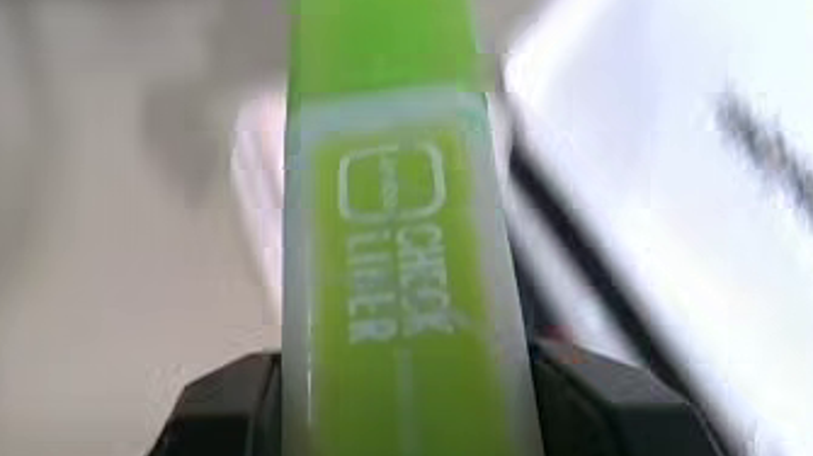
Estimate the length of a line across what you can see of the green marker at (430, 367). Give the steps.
Actual span ≈ 2.2 cm
Edge pixels: (284, 377), (524, 361)
Span in the image = √((524 - 284)² + (377 - 361)²) = 241 px
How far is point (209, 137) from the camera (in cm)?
31.9
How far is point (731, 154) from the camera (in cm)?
22.5
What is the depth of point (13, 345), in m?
0.248
